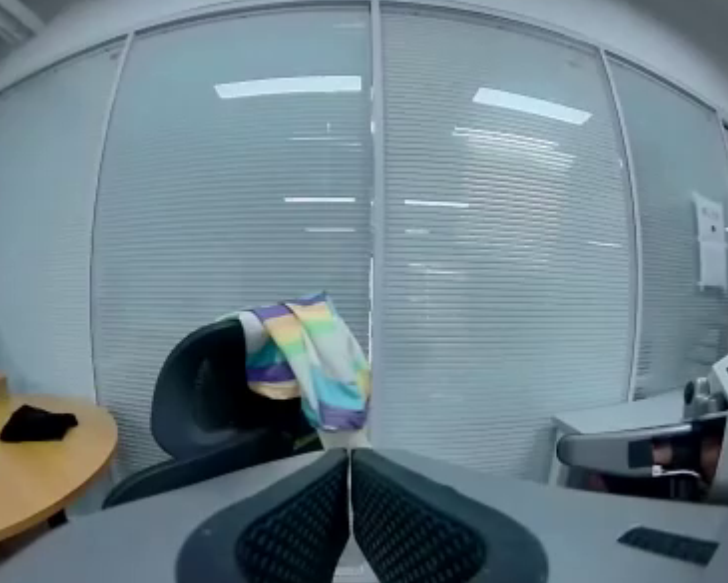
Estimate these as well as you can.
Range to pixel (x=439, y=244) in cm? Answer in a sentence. Pixel (x=439, y=244) has a depth from the camera of 96.7 cm.
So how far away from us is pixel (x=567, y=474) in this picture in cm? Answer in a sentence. The range from the camera to pixel (x=567, y=474) is 86.8 cm.
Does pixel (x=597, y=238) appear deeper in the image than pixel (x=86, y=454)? yes
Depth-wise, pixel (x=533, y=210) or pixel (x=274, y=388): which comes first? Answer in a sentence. Looking at pixel (x=533, y=210) and pixel (x=274, y=388), what sits nearer the lens is pixel (x=274, y=388).
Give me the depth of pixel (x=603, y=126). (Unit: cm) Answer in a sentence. Along the camera's viewing axis, pixel (x=603, y=126) is 102.2 cm out.
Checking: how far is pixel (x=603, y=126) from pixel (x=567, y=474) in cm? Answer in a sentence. Pixel (x=603, y=126) and pixel (x=567, y=474) are 138.8 cm apart.
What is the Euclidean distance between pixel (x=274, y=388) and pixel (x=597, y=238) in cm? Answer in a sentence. As the crow flies, pixel (x=274, y=388) to pixel (x=597, y=238) is 125.4 cm.
